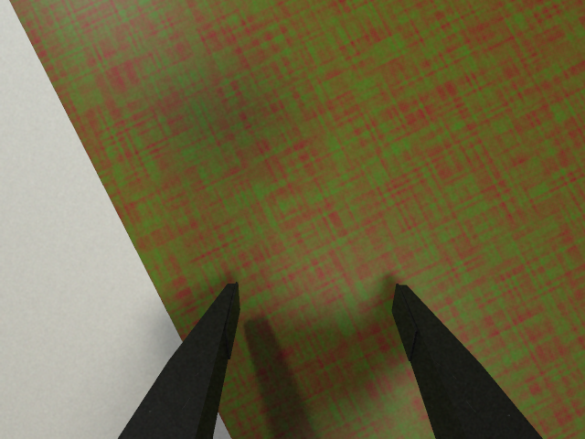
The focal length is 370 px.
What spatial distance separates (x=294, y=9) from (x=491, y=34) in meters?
0.096

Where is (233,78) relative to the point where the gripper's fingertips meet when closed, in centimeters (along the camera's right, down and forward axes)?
(-3.9, -10.2, 1.7)

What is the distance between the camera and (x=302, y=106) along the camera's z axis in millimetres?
176

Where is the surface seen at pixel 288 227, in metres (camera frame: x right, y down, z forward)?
(-0.002, 0.004, 0.171)

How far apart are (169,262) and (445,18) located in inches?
6.97

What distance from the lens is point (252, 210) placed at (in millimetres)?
172

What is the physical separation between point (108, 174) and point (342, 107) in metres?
0.116

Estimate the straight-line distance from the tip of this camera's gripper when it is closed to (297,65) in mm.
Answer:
110

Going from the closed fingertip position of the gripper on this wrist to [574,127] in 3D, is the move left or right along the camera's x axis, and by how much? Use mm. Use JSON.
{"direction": "right", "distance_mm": 123}

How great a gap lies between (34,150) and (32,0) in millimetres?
76

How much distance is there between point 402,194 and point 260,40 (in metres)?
0.101

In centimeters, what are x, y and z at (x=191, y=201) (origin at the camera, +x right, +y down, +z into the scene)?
(-4.8, -0.8, 17.3)

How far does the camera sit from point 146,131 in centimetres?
17.6

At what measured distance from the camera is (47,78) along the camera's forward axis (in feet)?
0.583

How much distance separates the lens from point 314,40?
0.178 metres

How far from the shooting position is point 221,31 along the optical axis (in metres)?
0.179

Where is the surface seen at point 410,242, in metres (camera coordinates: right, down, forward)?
(0.055, 0.011, 0.170)

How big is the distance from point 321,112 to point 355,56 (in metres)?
0.033

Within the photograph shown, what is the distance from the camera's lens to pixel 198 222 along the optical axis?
172 mm

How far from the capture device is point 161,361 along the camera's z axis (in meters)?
0.167

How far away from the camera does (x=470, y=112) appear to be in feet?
0.574
